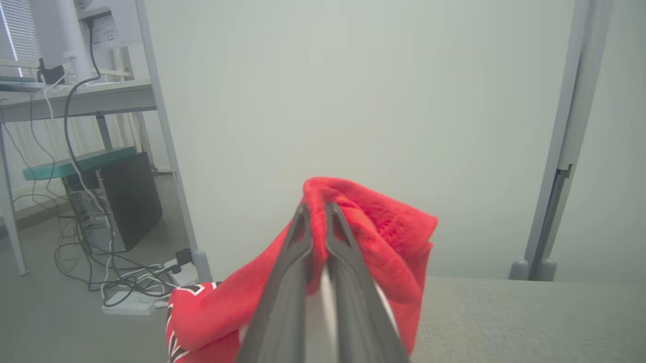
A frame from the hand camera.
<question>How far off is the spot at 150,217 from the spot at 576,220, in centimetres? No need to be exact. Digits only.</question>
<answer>208</answer>
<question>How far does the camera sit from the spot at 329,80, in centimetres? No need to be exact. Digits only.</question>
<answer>59</answer>
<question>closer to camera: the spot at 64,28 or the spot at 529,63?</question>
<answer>spot at 529,63</answer>
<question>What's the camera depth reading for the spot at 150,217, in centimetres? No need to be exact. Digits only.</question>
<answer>164</answer>
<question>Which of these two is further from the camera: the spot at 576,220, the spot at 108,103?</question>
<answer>spot at 108,103</answer>
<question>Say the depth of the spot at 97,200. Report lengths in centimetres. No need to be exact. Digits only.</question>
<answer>117</answer>
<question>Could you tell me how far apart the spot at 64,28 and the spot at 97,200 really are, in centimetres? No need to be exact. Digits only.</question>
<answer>77</answer>
